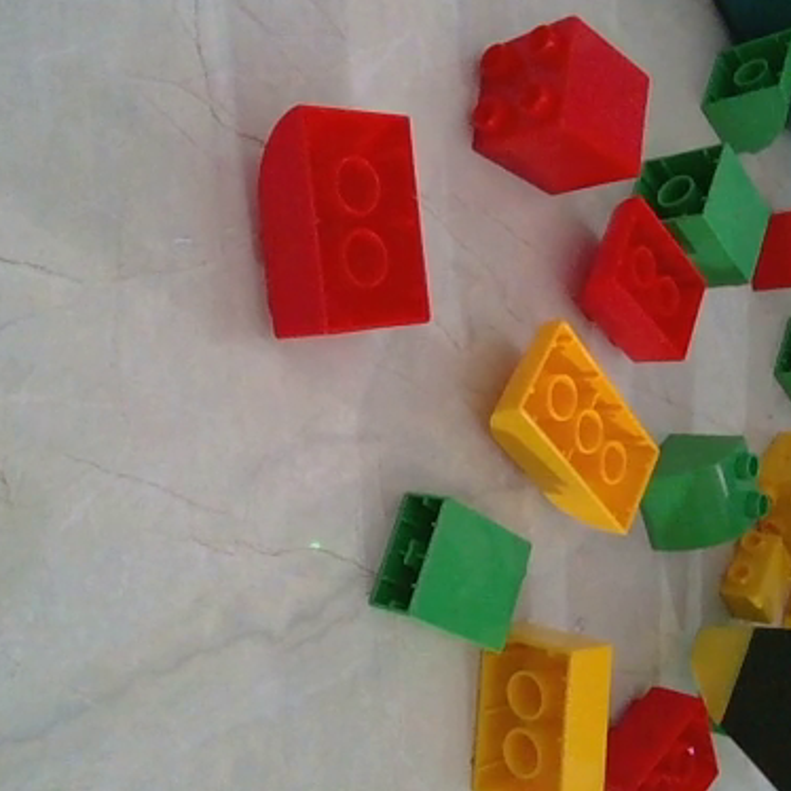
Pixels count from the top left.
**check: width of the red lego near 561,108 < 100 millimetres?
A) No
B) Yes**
B)

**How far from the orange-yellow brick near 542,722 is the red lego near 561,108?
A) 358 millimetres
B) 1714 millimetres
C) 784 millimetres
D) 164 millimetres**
D)

